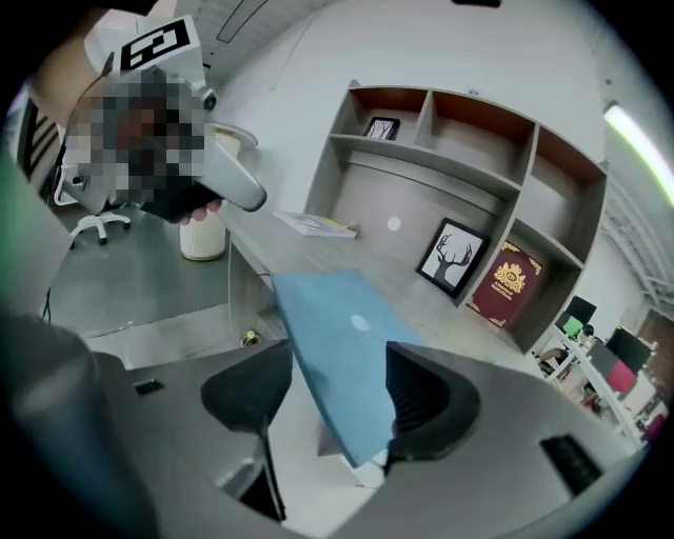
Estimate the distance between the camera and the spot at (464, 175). 33.6 cm or so.
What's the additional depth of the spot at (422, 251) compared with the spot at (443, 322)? About 23.7 cm further away.
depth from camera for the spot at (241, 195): Looks like 9.9 cm.
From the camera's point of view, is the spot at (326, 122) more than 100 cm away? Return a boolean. false
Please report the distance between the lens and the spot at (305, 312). Somewhere near 16.5 cm.
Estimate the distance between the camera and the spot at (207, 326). 58.7 cm, roughly.
